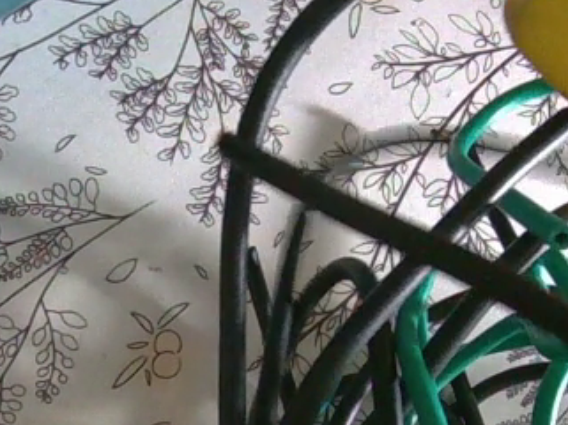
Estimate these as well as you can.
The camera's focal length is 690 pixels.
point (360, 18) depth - 158 millimeters.
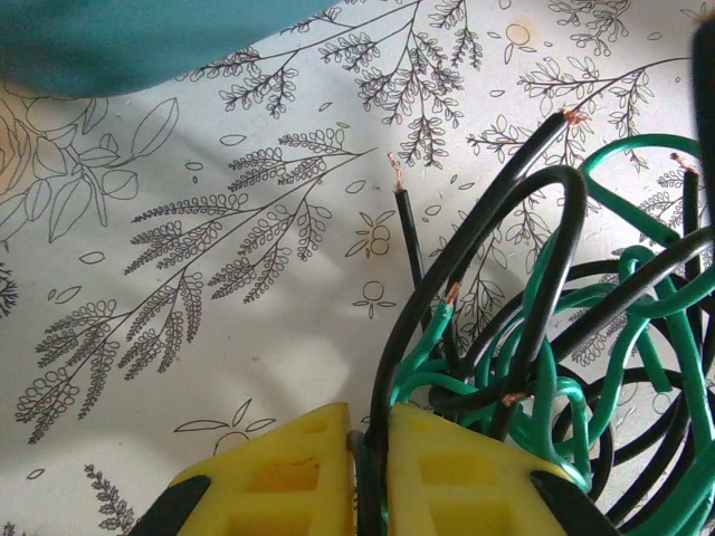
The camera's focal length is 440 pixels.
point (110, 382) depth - 100 millimeters.
